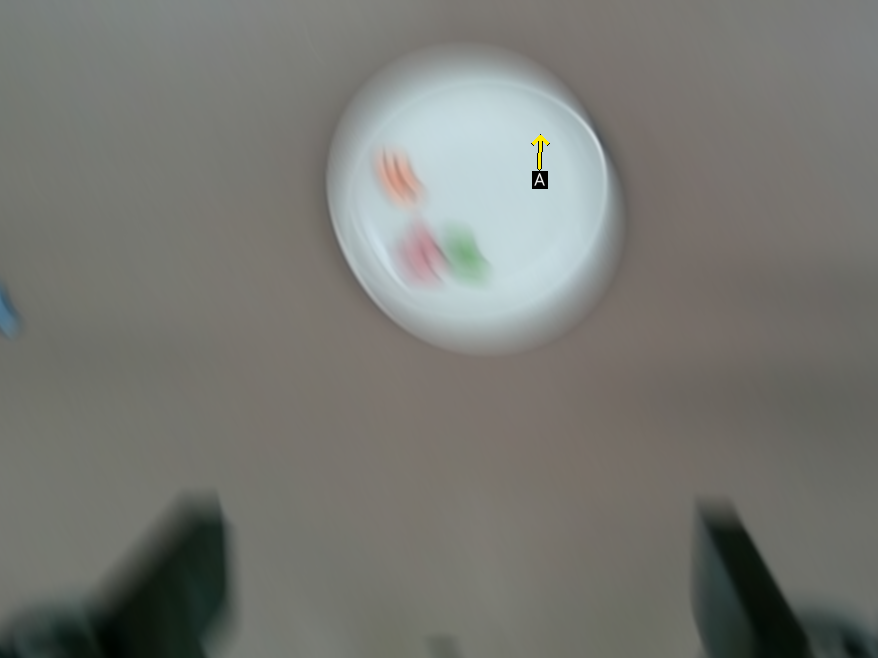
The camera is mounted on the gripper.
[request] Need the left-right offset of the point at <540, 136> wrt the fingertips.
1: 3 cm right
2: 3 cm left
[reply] 1
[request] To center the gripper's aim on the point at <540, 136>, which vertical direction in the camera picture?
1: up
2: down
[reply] 1
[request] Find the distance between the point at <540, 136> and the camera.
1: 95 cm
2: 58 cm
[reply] 2
